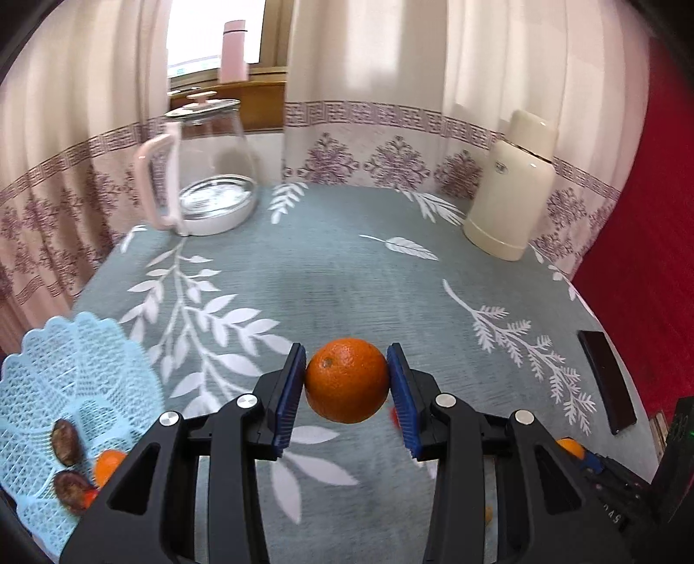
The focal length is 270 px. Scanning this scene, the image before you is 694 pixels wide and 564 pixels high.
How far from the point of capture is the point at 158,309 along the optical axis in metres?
0.237

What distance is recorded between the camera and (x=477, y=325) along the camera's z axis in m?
0.272

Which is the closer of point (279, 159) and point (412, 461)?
point (412, 461)

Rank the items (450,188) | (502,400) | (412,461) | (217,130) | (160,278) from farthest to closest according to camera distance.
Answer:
(450,188) > (217,130) > (160,278) > (502,400) > (412,461)

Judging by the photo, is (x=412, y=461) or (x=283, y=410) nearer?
(x=283, y=410)

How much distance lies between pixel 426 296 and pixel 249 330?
19.5 centimetres

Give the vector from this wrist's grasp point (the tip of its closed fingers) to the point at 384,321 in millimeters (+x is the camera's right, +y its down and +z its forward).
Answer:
(41, 3, 136)

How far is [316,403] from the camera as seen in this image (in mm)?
105

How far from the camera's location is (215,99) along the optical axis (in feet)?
1.355

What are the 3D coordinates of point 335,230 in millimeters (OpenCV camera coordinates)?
(-13, -77, 380)

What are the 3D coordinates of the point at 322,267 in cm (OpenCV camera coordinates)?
(-2.6, -2.1, 31.9)

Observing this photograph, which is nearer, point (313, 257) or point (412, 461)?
point (412, 461)

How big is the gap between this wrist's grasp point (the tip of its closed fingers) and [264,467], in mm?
113

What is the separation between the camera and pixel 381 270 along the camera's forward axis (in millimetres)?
323

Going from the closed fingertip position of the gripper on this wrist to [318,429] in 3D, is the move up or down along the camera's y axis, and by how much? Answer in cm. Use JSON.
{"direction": "down", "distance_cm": 7.5}

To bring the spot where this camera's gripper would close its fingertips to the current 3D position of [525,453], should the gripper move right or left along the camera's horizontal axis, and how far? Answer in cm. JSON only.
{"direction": "right", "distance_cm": 4.7}

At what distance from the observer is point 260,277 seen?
295 millimetres

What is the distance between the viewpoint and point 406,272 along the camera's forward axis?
12.84 inches

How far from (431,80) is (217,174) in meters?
0.447

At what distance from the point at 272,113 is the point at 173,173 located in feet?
0.942

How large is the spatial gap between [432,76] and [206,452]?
615mm

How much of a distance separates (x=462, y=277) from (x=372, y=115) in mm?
380

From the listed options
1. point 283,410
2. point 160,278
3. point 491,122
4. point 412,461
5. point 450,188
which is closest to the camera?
point 283,410

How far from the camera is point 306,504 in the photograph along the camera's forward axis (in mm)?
134

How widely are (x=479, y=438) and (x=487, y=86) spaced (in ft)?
2.191

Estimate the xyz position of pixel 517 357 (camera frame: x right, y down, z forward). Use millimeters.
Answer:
(190, 80, 240)

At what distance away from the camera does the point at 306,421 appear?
18.4 centimetres
